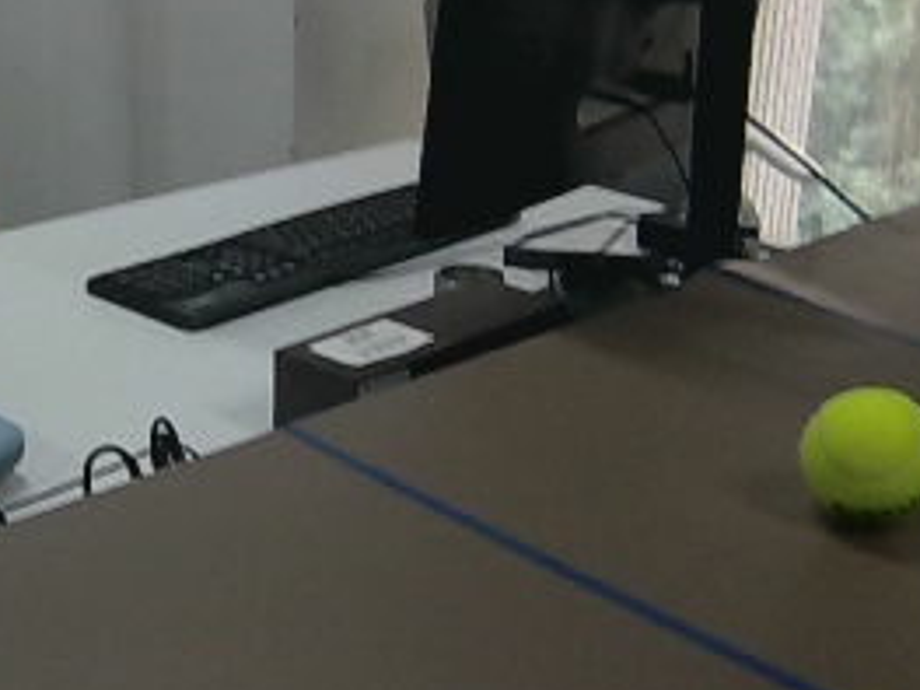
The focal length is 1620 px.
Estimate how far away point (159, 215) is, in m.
1.662
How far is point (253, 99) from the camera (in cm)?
262.8
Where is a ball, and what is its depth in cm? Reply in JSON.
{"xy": [872, 446], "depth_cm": 79.2}
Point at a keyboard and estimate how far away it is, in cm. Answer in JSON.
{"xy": [194, 288], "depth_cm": 140.6}
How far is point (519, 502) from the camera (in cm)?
83.8
